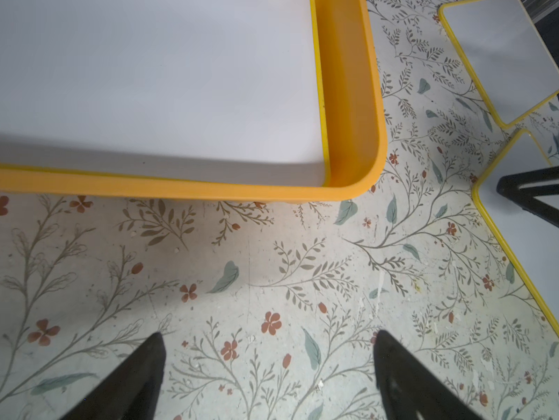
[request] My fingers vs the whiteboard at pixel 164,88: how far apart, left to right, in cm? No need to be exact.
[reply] Left by 7 centimeters.
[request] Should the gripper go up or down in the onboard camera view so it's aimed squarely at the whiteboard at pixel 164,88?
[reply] Up.
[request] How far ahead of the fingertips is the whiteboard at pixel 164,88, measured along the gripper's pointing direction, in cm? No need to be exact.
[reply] Roughly 12 centimeters.
